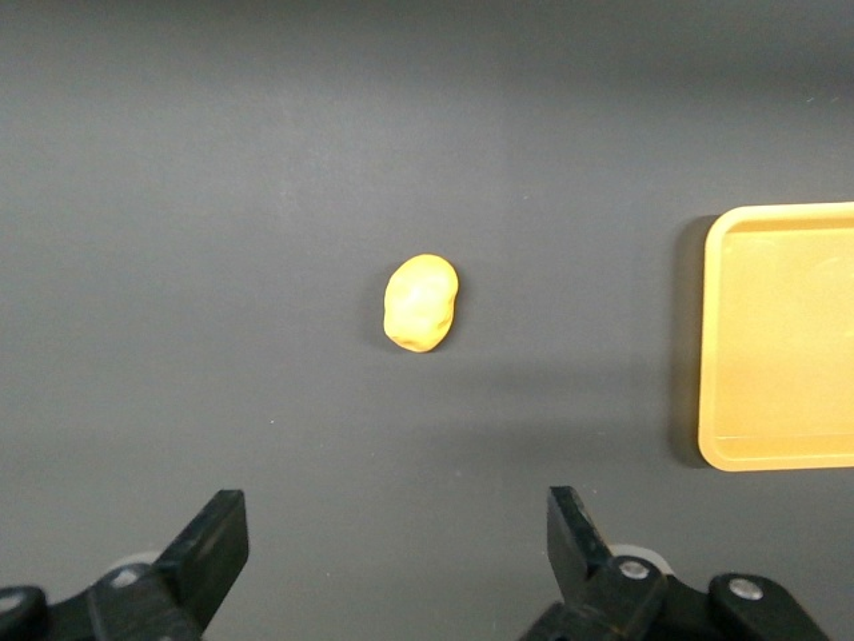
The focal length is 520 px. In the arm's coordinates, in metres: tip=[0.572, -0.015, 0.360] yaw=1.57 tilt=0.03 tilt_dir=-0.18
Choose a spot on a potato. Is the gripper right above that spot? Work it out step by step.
Potato: pixel (420, 302)
Where the gripper would land: (422, 350)
Gap right in the picture ≈ 0.000 m
Gap up in the picture ≈ 0.048 m
Picture right, in the arm's axes = (cos(yaw), sin(yaw)) = (cos(1.57), sin(1.57)) = (0.001, 1.000)
Picture up, in the arm's axes = (-sin(yaw), cos(yaw)) = (-1.000, 0.001)
Move = gap right × picture right + gap up × picture up = 0.000 × (0.001, 1.000) + 0.048 × (-1.000, 0.001) = (-0.048, 0.000) m
Goal = tip + move = (0.572, -0.015) + (-0.048, 0.000) = (0.524, -0.015) m
Distance to move = √((-0.048)² + 0.000²) = 0.048 m
Lined up (within 0.02 m)? 0.048 ≥ 0.02, so no
